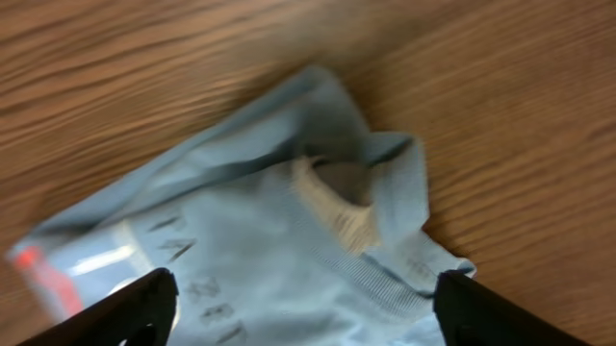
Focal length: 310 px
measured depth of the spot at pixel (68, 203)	19.3 cm
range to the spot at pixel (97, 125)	17.6 cm
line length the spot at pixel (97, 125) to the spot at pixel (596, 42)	27.4 cm
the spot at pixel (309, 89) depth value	16.9 cm
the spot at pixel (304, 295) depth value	18.0 cm
